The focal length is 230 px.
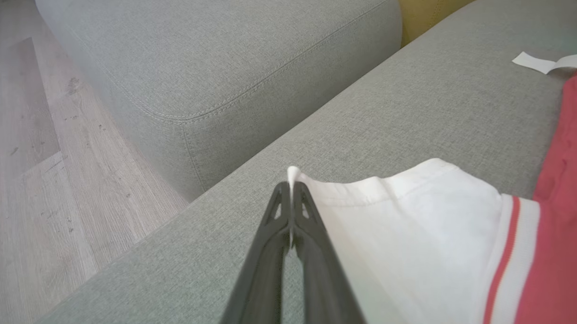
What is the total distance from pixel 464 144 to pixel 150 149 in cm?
37.4

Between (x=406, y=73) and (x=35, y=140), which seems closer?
(x=406, y=73)

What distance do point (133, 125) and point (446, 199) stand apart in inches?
15.37

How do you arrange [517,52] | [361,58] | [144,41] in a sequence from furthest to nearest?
1. [361,58]
2. [144,41]
3. [517,52]

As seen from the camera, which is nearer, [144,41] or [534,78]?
[534,78]

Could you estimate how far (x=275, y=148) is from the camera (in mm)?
218

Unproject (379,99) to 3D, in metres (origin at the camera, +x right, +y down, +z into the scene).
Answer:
(0.092, -0.062, 0.231)

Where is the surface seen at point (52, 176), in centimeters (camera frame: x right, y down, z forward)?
(-71.5, 4.2, 66.5)

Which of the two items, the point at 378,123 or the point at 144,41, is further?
the point at 144,41

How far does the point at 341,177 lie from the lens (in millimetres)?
174

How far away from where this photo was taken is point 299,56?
345 millimetres

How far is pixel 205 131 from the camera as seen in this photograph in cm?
29.4

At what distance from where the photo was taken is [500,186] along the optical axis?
14.9 centimetres

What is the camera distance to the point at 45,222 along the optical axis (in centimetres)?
57.7

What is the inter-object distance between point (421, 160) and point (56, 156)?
39.46 inches

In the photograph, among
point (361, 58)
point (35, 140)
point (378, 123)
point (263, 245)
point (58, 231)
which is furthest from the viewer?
point (35, 140)

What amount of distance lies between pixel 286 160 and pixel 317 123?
0.182 feet

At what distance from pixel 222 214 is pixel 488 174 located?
0.20 meters

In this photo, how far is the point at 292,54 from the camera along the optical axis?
341mm

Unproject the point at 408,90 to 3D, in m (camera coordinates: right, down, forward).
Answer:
(0.121, -0.073, 0.230)

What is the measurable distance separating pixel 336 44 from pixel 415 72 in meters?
0.17

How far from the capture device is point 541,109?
0.19 meters

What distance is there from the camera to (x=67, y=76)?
97.4cm
